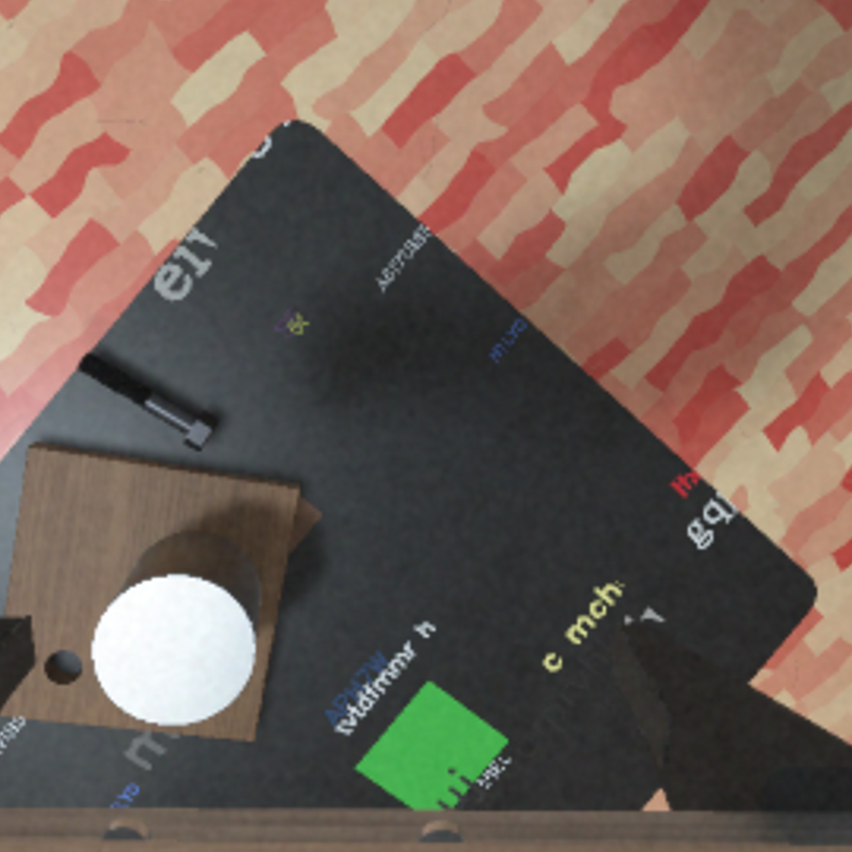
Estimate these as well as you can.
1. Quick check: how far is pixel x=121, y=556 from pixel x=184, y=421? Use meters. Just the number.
0.054
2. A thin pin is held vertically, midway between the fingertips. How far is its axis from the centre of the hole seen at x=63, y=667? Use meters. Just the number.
0.110
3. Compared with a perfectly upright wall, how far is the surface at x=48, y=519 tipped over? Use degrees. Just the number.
90
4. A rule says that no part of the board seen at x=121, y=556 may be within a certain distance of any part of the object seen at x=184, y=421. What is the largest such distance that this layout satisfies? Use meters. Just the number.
0.007
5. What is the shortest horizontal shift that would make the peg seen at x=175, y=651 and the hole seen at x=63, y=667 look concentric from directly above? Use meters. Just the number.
0.054
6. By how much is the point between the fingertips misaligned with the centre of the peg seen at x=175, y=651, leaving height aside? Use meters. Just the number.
0.058
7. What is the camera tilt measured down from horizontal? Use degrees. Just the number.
77
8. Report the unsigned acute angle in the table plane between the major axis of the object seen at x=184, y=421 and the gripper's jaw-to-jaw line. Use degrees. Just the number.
32
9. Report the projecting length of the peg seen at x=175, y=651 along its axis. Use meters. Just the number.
0.050
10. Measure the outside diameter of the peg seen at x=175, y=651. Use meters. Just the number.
0.047
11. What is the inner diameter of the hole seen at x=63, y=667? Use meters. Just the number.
0.013
